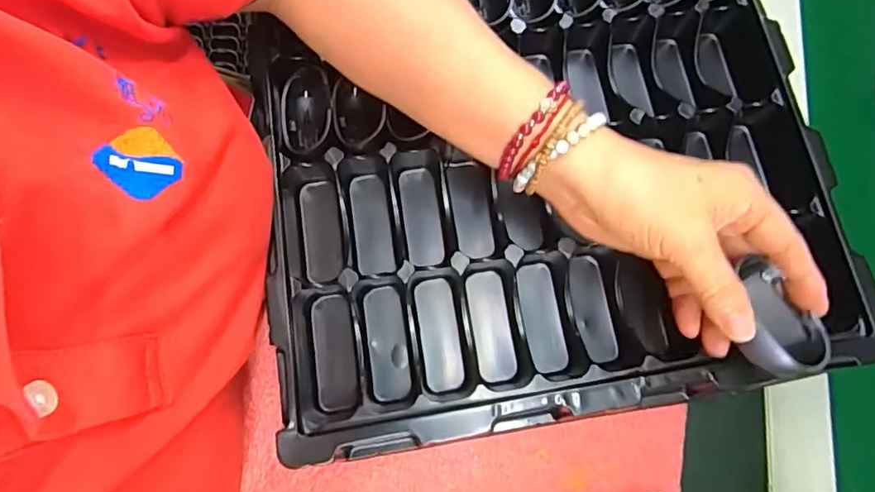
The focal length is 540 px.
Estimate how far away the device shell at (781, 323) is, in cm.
25.9
